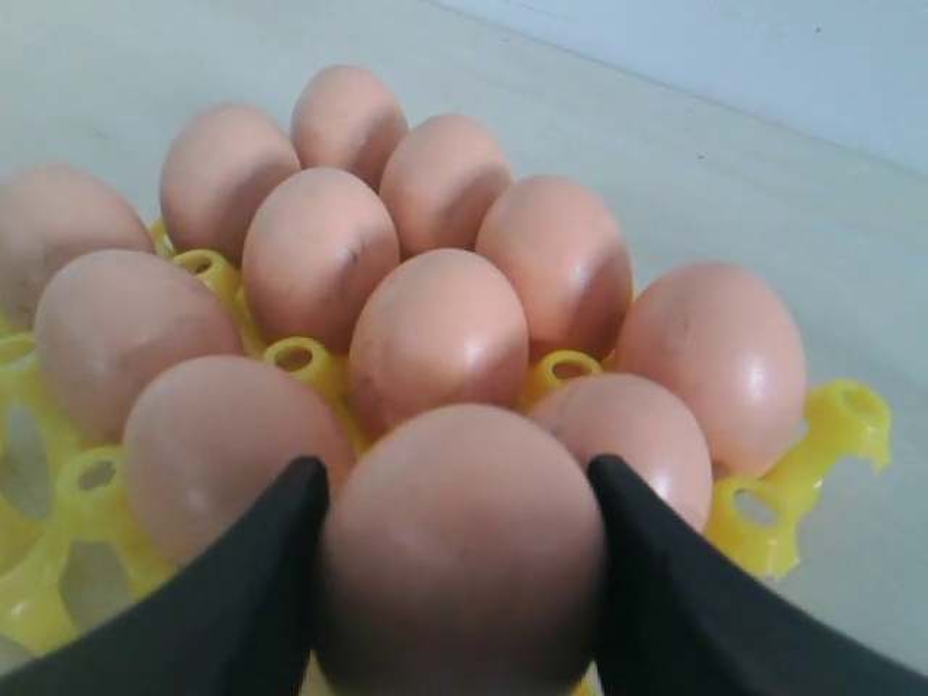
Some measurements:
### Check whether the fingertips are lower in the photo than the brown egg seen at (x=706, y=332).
yes

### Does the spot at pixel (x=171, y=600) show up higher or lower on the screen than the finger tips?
lower

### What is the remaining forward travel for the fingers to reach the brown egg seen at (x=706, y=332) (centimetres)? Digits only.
4.1

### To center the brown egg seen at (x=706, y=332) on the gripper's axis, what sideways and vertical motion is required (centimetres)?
right 5.4 / up 1.5

